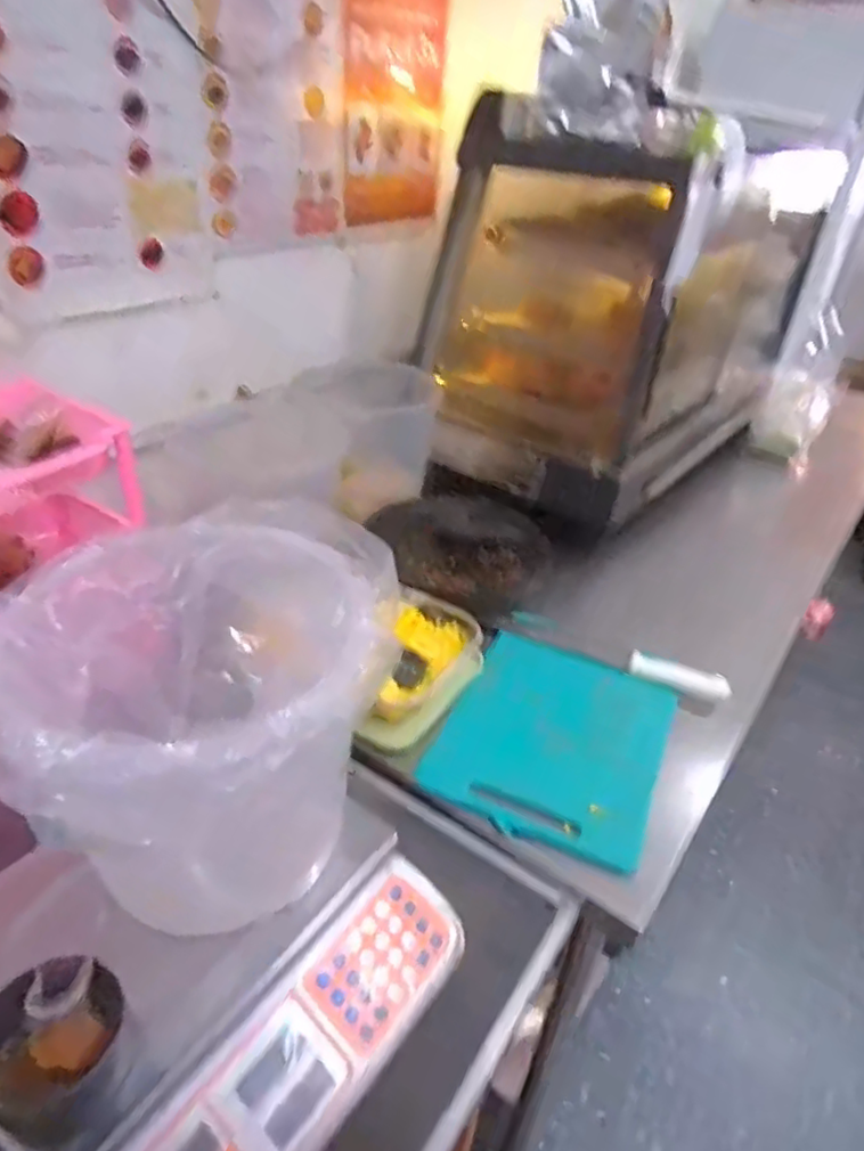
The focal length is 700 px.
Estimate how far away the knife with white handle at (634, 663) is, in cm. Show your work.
Opposite edges: (508, 622), (732, 695)
True size ≈ 32.3 cm
Apparent size = √((732 - 508)² + (695 - 622)²) = 236 px
Distance from the camera = focal length · true size / apparent size = 700 · 32.3 / 236 = 95.8 cm
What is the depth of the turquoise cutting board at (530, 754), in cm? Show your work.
Opposite edges: (419, 760), (644, 840)
True size ≈ 28.9 cm
Apparent size = √((644 - 419)² + (840 - 760)²) = 239 px
Distance from the camera = focal length · true size / apparent size = 700 · 28.9 / 239 = 84.6 cm
